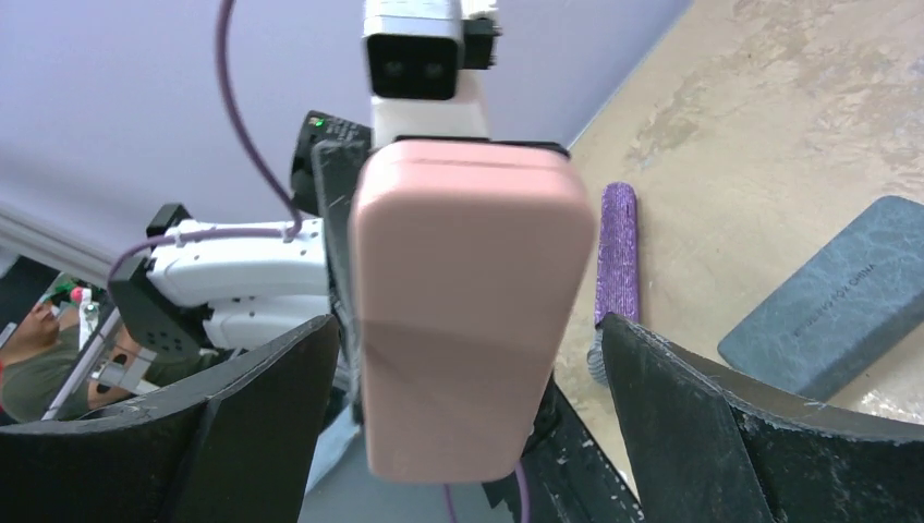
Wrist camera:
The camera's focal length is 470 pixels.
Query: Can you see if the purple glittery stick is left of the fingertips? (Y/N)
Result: N
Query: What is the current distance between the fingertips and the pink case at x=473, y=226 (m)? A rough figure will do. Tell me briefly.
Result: 0.05 m away.
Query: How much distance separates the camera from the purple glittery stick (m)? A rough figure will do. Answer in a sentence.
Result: That's 0.48 m.
